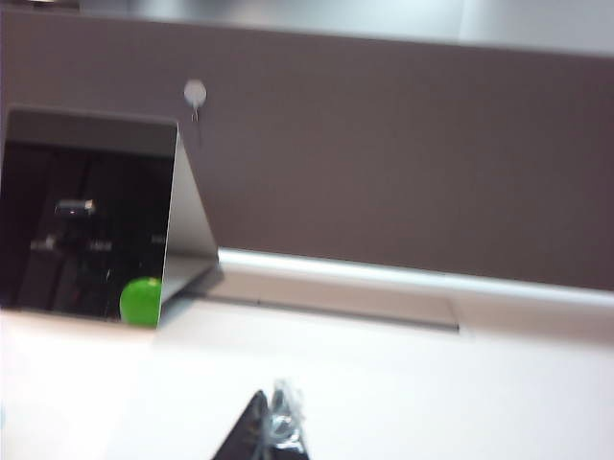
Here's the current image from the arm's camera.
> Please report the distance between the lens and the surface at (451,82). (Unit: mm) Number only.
573
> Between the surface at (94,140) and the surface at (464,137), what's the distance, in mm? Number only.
460
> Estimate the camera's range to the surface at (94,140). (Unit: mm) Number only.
482
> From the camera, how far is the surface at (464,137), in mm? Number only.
592
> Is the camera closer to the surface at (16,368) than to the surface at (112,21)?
yes
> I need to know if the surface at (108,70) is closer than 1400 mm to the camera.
yes
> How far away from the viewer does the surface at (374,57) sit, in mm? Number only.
572
